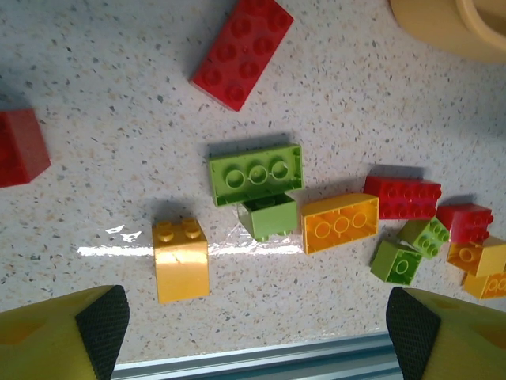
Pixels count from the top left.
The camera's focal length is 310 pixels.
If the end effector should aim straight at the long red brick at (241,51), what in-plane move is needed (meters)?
Left: 0.010 m; up: 0.063 m.
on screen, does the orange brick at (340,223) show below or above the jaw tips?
Above.
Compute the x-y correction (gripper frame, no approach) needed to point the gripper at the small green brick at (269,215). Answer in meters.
Right: 0.007 m; down: 0.030 m.
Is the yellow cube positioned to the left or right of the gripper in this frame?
Left.
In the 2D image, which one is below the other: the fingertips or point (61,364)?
Point (61,364).
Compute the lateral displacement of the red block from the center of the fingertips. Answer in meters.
Right: 0.116 m.
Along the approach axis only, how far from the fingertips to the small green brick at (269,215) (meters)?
0.098 m.
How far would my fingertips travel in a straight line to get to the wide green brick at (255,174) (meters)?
0.124 m.
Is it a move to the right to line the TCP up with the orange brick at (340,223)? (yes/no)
Yes.
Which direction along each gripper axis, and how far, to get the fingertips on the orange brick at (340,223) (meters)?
Right: 0.062 m; down: 0.055 m; forward: 0.128 m.
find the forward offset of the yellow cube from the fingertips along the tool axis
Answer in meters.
0.075 m.
